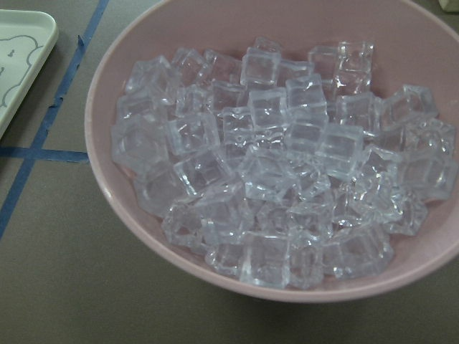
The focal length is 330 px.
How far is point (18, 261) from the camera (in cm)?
22.7
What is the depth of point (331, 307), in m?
0.206
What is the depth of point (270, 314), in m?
0.205
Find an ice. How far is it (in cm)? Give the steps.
Position in the image: (265, 257)
Edge pixels: (242, 257), (288, 263)
Span in the image = sqrt((288 - 242)^2 + (263 - 257)^2) = 46 px
Physical span ≈ 2.2 cm
Distance = focal length * physical span / span in the image = 330 * 2.2 / 46 = 15.8 cm
